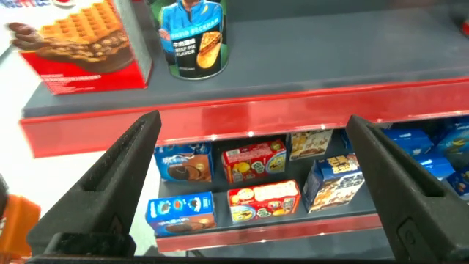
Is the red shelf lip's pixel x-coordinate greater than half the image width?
yes
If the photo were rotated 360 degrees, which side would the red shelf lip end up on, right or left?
right
